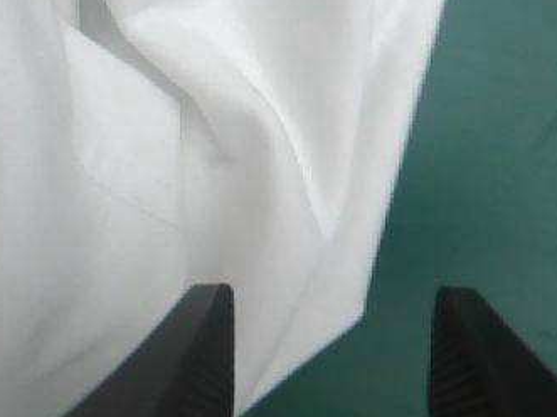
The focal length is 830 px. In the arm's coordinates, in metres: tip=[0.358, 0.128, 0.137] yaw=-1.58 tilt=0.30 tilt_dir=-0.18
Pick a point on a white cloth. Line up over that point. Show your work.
White cloth: at (115, 7)
Where the gripper would land: (319, 277)
Gap right in the picture ≈ -0.039 m
Gap up in the picture ≈ 0.051 m
Picture right, in the arm's axes = (cos(yaw), sin(yaw)) = (cos(-1.58), sin(-1.58)) = (-0.009, -1.000)
Picture up, in the arm's axes = (-sin(yaw), cos(yaw)) = (1.000, -0.009)
Move = gap right * picture right + gap up * picture up = -0.039 * (-0.009, -1.000) + 0.051 * (1.000, -0.009) = (0.051, 0.039) m
Target = tip + move = (0.358, 0.128) + (0.051, 0.039) = (0.409, 0.167) m
Distance to move = sqrt(0.051^2 + 0.039^2) = 0.064 m
Lined up to begin with (within 0.02 m)? 0.064 >= 0.02, so no
